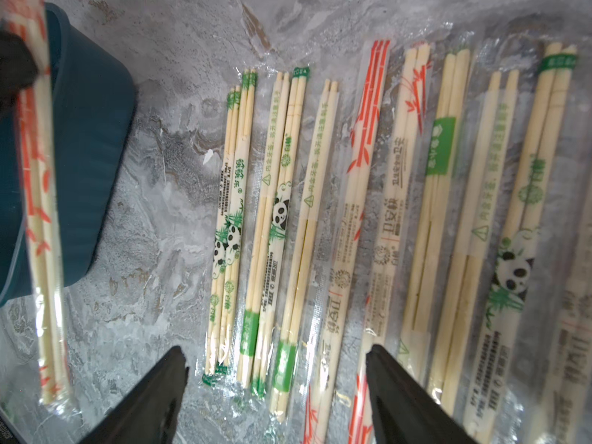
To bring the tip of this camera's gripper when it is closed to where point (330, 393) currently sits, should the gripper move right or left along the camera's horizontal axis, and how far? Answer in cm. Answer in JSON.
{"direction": "right", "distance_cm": 2.6}

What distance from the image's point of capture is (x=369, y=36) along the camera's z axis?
0.497ft

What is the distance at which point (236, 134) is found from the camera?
0.597ft

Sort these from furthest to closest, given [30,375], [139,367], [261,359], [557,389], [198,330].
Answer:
[30,375] → [139,367] → [198,330] → [261,359] → [557,389]

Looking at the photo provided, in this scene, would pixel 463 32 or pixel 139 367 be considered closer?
pixel 463 32

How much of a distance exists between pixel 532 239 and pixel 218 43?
23.3 centimetres

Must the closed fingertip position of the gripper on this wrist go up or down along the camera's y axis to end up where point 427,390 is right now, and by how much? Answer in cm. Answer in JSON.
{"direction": "down", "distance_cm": 2.8}

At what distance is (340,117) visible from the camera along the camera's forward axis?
0.509 ft

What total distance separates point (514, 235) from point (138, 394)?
153 mm

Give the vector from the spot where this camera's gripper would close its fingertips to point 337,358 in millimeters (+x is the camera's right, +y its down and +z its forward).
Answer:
(29, 23, 49)

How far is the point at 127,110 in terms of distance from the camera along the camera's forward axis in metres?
0.22

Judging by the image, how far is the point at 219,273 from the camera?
177 mm

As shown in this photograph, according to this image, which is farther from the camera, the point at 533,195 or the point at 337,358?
the point at 337,358

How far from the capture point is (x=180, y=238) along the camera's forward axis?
200 mm

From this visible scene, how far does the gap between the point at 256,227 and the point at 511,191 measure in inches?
5.40

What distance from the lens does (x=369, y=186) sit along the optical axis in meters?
0.15

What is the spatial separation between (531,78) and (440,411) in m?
0.14

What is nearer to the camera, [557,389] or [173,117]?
[557,389]

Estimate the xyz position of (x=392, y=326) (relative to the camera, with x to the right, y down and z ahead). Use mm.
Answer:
(51, 52, 139)

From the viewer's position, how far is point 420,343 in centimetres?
12.8

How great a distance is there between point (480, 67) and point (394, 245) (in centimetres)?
9.1

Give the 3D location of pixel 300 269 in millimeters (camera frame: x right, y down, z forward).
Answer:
(2, 28, 157)

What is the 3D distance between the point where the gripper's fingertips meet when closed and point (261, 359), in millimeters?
78

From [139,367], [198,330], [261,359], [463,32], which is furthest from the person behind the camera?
[139,367]

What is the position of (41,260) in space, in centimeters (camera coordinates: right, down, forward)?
(-11.6, 1.7, 10.5)

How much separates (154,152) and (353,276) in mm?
199

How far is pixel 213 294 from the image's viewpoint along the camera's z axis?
0.587 feet
